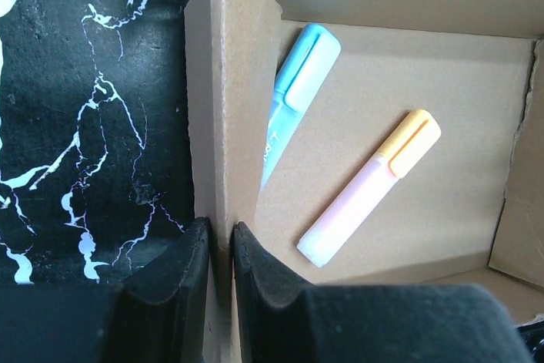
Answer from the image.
Left/right direction to push the pale blue highlighter seen at (309, 61) to the brown corrugated cardboard box seen at (452, 58): right.
The brown corrugated cardboard box seen at (452, 58) is the target; the vertical direction the pink highlighter seen at (414, 138) needs to travel in the image is up.
The pink highlighter seen at (414, 138), when compared with the pale blue highlighter seen at (309, 61) in the photo, sits on the right.
The pink highlighter seen at (414, 138) is the target; the vertical direction the pale blue highlighter seen at (309, 61) needs to travel in the image is down.
